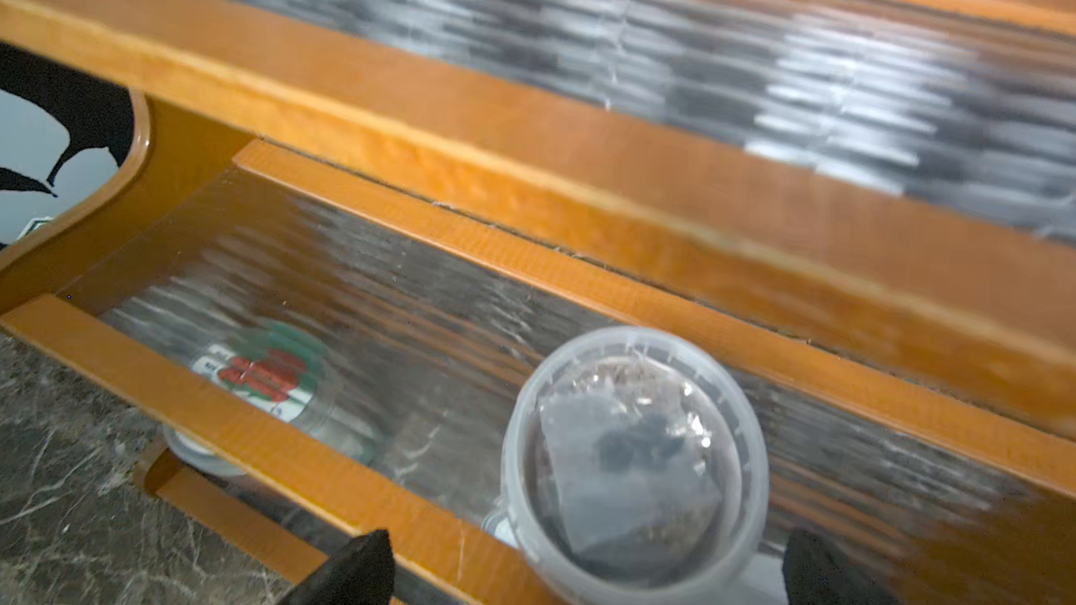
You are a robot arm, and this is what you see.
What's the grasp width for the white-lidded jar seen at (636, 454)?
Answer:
Measured across, the white-lidded jar seen at (636, 454) comes to 6.7 cm.
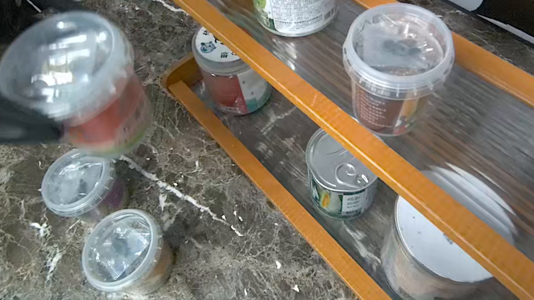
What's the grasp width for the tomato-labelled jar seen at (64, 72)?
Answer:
Measured across, the tomato-labelled jar seen at (64, 72) comes to 5.8 cm.
